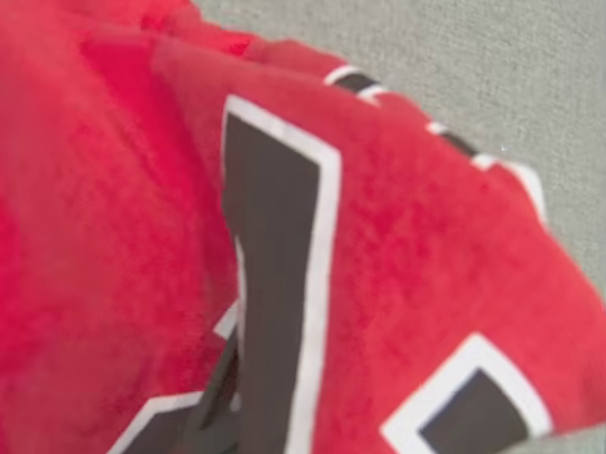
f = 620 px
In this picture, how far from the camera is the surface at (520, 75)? ~27.2 cm
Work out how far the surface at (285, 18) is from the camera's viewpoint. ~23.0 cm
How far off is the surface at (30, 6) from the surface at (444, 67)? ~15.5 cm
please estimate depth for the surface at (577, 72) ~29.0 cm
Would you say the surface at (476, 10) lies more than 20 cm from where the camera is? yes
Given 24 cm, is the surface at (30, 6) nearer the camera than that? yes
